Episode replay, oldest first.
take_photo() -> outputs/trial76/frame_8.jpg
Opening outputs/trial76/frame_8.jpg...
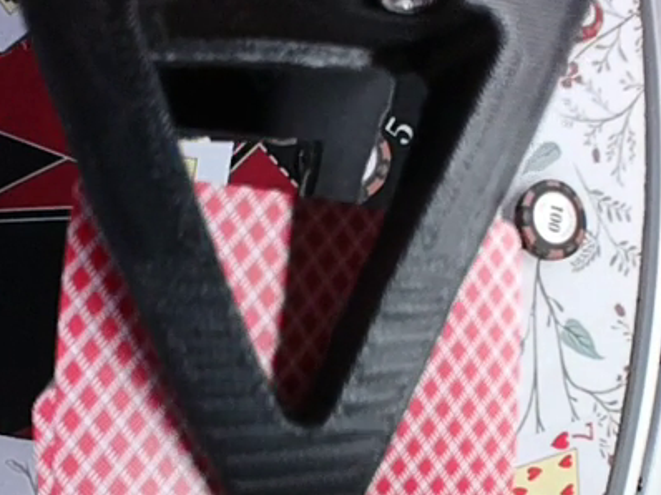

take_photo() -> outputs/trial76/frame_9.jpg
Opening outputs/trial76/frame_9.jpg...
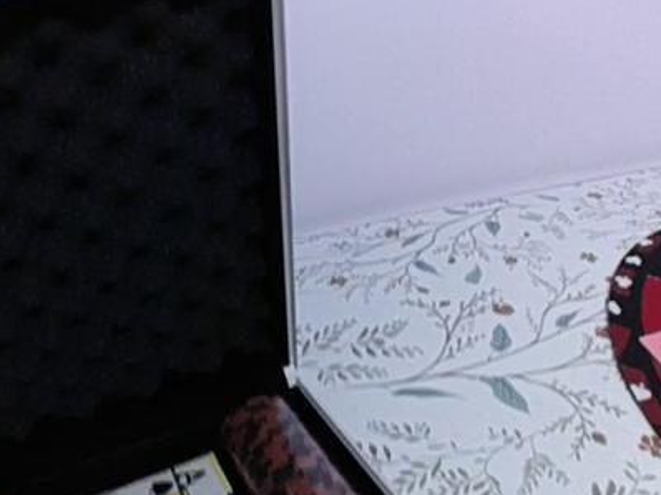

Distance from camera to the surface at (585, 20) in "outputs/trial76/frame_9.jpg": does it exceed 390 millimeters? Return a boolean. true
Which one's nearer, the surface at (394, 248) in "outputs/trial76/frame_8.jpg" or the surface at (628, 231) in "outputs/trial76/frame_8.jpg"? The surface at (394, 248) in "outputs/trial76/frame_8.jpg" is closest.
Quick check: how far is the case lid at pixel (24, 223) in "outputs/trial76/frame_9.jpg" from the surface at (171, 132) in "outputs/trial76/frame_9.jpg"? Looks like 64 millimeters.
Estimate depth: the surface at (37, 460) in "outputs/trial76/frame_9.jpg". Maybe 227 millimeters.
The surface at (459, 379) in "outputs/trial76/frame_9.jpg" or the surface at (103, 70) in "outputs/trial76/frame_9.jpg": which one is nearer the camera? I'd say the surface at (103, 70) in "outputs/trial76/frame_9.jpg".
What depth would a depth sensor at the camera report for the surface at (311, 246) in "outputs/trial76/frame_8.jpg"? Estimated at 69 millimeters.
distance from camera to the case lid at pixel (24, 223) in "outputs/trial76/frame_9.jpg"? Estimated at 186 millimeters.
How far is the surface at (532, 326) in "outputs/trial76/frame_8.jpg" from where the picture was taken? 279 millimeters from the camera.
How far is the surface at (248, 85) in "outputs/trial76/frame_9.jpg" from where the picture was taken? It's 204 millimeters away.
